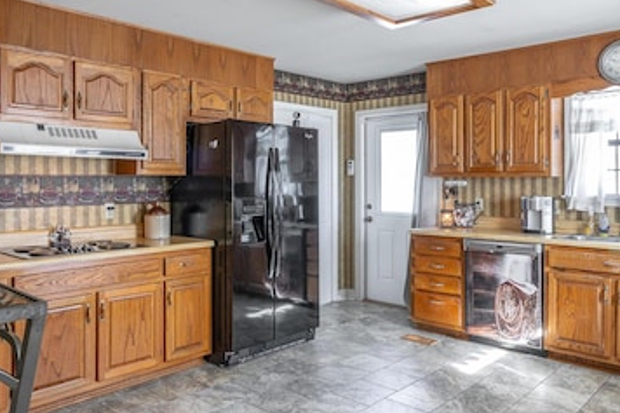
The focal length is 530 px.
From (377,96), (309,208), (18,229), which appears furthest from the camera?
(377,96)

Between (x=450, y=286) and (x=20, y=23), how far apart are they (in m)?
3.73

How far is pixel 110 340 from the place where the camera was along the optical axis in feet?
10.9

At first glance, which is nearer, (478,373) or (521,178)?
(478,373)

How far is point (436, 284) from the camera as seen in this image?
462 cm

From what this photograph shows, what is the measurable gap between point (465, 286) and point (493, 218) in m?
0.76

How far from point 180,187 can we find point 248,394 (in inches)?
66.5

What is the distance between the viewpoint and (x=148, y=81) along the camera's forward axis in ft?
12.3

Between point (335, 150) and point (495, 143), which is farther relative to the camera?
point (335, 150)

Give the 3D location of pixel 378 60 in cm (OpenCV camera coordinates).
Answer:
(62, -133, 471)

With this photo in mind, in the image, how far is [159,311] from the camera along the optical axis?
3587 millimetres

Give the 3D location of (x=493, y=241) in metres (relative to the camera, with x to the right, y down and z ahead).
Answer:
(1.44, 0.27, 4.23)

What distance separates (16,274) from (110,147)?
3.20 feet

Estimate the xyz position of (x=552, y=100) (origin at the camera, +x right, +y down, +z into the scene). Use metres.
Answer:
(1.94, -0.86, 4.23)

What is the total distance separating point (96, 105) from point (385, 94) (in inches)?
121

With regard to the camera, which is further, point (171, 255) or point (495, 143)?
point (495, 143)

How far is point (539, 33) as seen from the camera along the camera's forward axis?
3939mm

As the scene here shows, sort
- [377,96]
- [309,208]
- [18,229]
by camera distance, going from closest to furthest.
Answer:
[18,229]
[309,208]
[377,96]

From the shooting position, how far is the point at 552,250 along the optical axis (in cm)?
396

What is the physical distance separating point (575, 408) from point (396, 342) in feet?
4.83

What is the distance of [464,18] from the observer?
11.4 ft

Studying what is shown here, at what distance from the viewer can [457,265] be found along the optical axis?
4.49 meters

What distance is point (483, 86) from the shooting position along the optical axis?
15.0 feet
